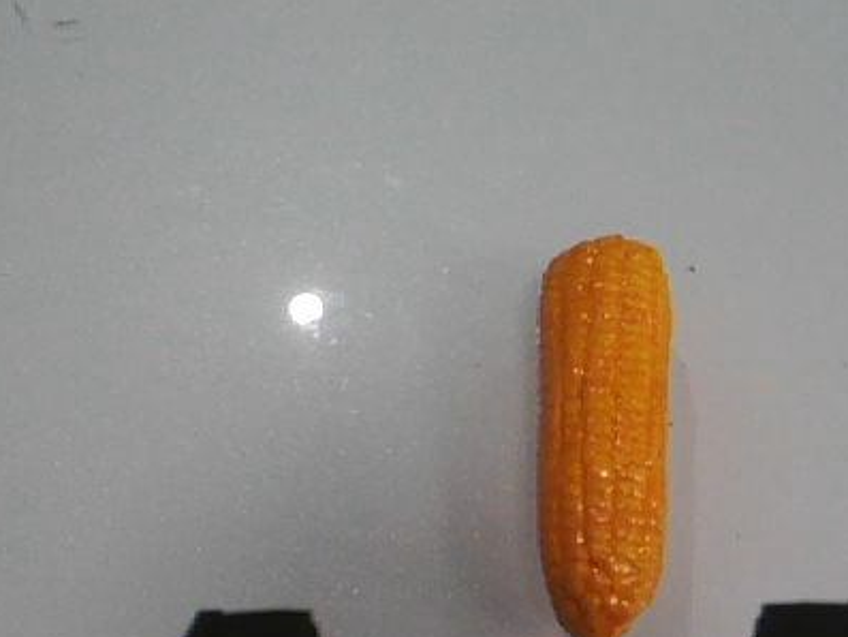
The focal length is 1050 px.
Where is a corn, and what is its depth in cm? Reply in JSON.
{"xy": [607, 293], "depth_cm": 32.8}
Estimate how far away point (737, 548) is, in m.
0.339
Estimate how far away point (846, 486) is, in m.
0.348
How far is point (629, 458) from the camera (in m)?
0.311
